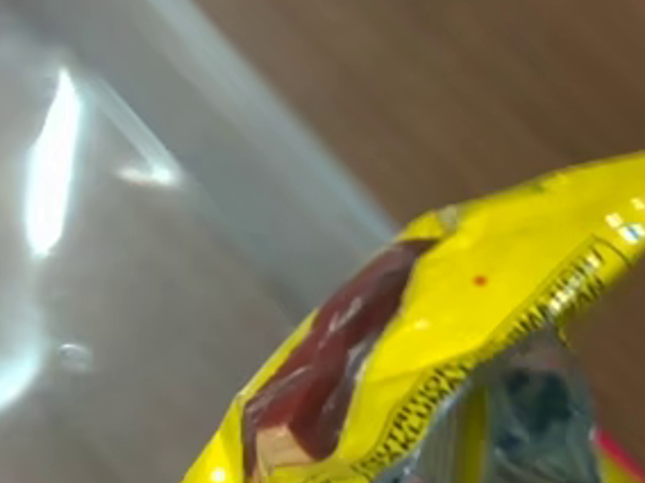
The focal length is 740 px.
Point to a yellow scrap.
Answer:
(457,357)

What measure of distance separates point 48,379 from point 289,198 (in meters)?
0.12

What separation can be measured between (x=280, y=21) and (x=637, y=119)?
0.18 metres

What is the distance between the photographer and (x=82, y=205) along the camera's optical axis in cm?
29.8

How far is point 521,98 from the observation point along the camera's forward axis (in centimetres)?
35.4

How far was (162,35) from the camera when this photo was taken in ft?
1.07

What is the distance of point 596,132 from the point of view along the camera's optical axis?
35.7cm

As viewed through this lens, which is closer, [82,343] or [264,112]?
[82,343]

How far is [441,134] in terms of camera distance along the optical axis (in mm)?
341

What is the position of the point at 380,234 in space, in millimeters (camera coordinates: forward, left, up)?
(321, -24, 3)

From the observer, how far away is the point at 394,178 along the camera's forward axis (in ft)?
1.08

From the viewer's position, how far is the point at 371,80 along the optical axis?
13.46 inches

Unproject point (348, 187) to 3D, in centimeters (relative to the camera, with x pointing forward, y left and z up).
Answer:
(32.4, -1.1, 2.3)

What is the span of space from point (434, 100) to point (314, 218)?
0.272ft

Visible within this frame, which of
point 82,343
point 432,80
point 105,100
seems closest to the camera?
point 82,343

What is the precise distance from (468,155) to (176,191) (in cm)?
13.3

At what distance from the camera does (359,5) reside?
35.1 cm

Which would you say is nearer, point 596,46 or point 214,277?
point 214,277
